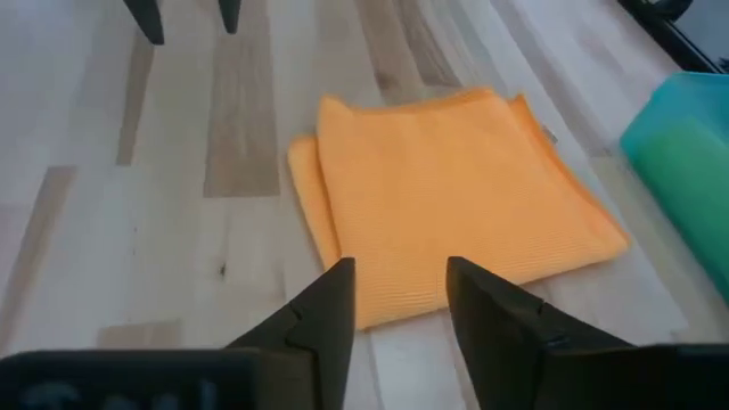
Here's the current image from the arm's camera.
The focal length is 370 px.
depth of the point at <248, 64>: 0.304 m.
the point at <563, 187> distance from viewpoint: 0.269 m.
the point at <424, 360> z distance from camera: 0.201 m.
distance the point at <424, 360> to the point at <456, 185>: 0.117 m.
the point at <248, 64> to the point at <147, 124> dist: 0.097 m.
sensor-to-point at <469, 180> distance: 0.259 m.
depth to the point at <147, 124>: 0.251 m.
